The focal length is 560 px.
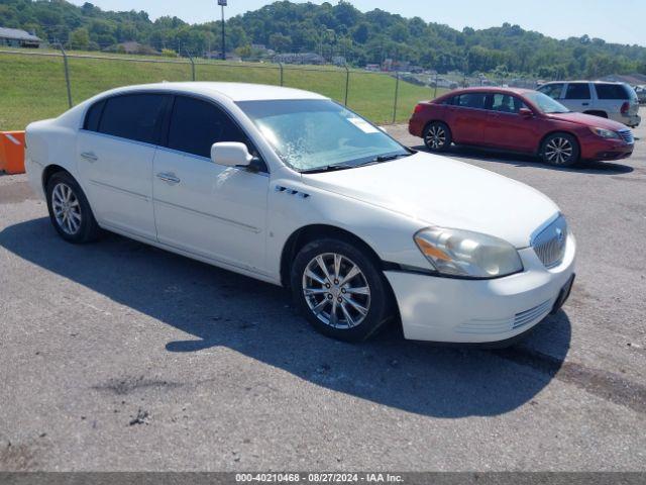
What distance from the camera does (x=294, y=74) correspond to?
41.0 meters

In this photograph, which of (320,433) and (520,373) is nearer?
(320,433)

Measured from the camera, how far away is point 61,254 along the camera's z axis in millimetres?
5254

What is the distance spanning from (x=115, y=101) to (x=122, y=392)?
9.82 feet

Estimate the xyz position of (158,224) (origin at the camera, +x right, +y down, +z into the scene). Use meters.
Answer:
(-1.35, -0.14, 4.62)

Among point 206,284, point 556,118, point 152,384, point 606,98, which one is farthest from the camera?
point 606,98

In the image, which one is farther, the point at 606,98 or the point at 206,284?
the point at 606,98

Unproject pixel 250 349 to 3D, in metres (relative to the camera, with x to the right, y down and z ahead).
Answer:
(-0.47, 0.69, 3.63)

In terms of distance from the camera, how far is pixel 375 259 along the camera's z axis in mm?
3471

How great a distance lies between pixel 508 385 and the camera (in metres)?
3.32

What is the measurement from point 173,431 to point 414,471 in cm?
119

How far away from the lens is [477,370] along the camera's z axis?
349 centimetres

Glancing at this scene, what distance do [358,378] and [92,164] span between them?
3.23 m

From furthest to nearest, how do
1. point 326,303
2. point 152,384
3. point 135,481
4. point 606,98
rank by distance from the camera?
1. point 606,98
2. point 326,303
3. point 152,384
4. point 135,481

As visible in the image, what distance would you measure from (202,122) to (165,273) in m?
1.36

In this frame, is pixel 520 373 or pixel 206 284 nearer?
pixel 520 373

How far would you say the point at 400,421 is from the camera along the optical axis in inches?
116

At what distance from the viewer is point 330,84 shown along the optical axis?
42.9 metres

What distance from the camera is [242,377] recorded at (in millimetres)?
3301

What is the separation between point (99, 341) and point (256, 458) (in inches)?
62.5

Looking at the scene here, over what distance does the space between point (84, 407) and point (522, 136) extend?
1054 cm

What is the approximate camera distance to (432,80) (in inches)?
1596

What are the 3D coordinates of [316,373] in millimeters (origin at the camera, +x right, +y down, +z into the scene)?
(-39, 784, 3373)
